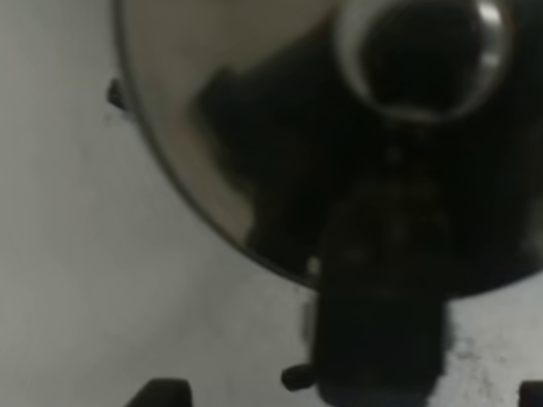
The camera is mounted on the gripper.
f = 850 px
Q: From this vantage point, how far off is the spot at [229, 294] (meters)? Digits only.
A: 0.213
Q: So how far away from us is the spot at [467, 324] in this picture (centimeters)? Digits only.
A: 20.9
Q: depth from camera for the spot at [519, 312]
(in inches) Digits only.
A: 8.1
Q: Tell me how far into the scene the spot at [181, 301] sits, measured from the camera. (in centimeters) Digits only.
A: 21.5
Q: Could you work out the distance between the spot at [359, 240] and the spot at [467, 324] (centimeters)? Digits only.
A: 11.5
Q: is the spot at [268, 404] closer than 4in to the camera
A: No
